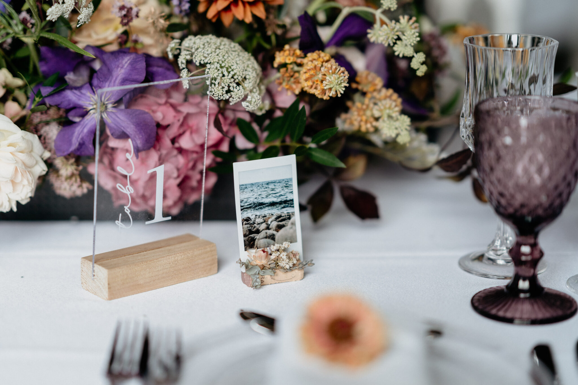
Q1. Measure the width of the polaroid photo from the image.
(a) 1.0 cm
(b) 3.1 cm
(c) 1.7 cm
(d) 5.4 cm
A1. d

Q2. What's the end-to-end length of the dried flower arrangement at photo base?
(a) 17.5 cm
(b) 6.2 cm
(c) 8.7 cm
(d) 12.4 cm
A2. b

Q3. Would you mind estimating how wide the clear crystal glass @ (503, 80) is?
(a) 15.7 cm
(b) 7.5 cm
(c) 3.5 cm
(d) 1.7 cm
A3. b

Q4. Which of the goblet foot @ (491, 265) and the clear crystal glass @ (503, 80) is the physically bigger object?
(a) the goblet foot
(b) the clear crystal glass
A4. b

